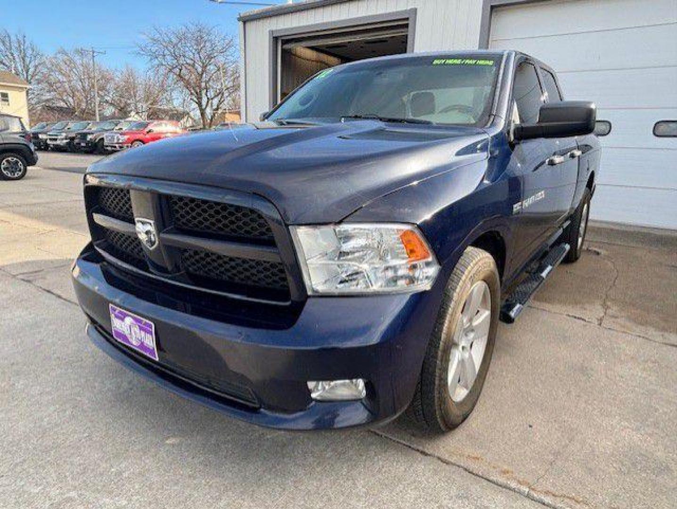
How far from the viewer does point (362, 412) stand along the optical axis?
5.27 feet

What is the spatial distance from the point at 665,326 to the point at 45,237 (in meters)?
6.14

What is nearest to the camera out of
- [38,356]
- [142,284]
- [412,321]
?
[412,321]

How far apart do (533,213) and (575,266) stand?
2.58 m

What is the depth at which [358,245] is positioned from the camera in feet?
5.13

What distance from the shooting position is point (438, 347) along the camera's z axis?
1772 mm

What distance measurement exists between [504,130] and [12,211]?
7.49 metres

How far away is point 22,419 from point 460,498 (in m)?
1.91

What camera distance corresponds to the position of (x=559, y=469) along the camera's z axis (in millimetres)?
1911

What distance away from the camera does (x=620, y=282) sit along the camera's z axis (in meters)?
4.45

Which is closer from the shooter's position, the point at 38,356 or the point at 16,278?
the point at 38,356

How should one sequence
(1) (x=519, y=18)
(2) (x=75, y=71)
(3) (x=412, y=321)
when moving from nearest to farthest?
(3) (x=412, y=321), (1) (x=519, y=18), (2) (x=75, y=71)

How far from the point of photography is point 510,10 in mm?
7527

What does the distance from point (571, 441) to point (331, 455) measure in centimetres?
102

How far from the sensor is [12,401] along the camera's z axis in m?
2.35

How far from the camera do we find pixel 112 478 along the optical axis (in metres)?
1.84

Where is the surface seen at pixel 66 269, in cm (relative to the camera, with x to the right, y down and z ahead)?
(-243, 13, 439)

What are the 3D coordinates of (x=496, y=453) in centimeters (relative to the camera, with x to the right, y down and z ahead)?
(64, 81, 200)

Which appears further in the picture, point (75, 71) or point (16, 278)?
point (75, 71)

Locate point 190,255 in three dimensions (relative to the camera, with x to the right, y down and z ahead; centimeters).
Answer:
(-56, 0, 184)

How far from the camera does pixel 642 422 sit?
2244mm

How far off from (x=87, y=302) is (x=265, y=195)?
1.11m

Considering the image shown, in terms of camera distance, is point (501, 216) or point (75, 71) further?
point (75, 71)
